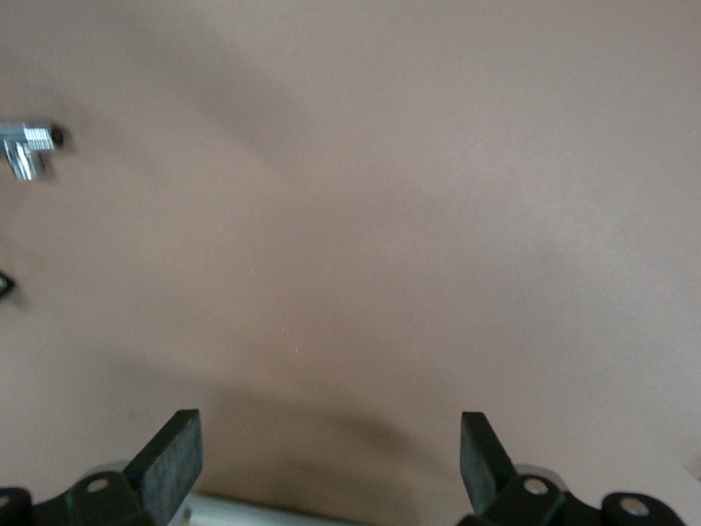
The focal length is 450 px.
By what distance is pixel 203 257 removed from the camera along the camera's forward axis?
14.42 inches

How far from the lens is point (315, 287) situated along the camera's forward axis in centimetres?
37.7

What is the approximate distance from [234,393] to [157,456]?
1.038 ft

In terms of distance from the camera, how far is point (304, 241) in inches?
14.20

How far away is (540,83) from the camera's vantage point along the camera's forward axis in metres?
0.312

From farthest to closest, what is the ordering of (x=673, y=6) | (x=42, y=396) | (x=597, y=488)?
1. (x=597, y=488)
2. (x=42, y=396)
3. (x=673, y=6)

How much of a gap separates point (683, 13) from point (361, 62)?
0.217 m

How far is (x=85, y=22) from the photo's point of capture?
0.298 m

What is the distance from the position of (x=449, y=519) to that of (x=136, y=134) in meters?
0.500

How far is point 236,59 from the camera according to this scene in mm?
307

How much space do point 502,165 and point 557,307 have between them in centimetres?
14.0

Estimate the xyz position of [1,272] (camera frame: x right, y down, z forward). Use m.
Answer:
(-0.288, 0.008, 0.371)

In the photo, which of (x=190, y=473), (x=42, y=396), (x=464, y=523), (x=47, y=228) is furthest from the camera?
(x=42, y=396)

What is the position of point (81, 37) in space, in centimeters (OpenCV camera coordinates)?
(-18.0, -15.1, 30.1)

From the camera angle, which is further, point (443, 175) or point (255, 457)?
point (255, 457)

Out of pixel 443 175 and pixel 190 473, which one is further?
pixel 443 175

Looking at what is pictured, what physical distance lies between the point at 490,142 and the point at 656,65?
0.402ft

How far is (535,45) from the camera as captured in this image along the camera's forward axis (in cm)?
30.2

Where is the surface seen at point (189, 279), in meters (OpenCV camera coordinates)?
(-0.134, 0.014, 0.374)

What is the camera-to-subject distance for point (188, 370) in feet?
1.353

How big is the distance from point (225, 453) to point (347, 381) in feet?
0.510

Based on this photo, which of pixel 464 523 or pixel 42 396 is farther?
pixel 42 396

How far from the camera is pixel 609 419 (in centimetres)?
43.9
